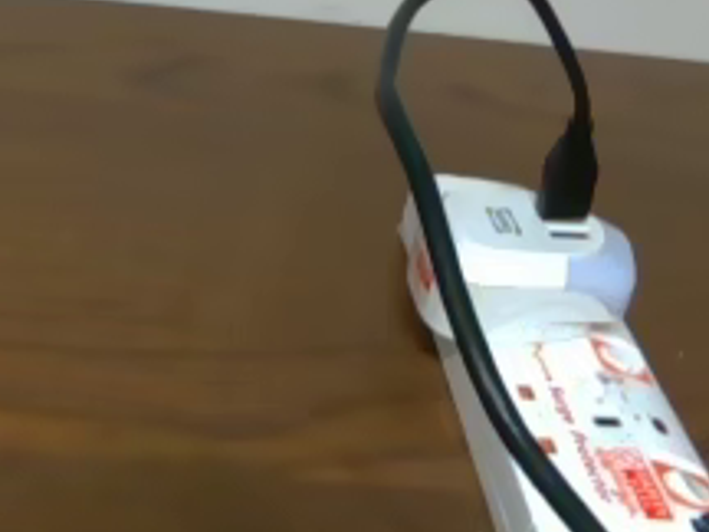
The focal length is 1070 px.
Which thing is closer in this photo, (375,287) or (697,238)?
(375,287)

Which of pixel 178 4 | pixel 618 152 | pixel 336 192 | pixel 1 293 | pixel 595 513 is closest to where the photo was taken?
pixel 595 513

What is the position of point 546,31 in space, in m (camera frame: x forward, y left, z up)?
(0.632, -0.109, 0.137)

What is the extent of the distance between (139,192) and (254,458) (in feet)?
0.481

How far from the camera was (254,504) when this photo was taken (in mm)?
306

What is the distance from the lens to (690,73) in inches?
23.86

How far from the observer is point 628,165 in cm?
50.7

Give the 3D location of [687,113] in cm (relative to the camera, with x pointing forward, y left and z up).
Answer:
(56.5, -16.6, 7.9)

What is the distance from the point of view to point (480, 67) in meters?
0.574

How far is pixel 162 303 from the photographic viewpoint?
1.214 feet

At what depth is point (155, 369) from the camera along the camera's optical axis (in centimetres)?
34.3

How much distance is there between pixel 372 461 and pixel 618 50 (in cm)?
39.7

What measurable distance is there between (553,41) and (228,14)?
0.183m

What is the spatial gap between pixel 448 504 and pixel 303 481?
4.2 centimetres

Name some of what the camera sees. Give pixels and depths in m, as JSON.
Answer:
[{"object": "white power strip", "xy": [579, 444], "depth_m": 0.315}, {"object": "black plug", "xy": [576, 178], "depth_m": 0.356}]

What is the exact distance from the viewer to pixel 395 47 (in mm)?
551

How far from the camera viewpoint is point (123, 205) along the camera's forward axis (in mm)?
416

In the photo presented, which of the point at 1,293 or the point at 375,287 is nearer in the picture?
the point at 1,293
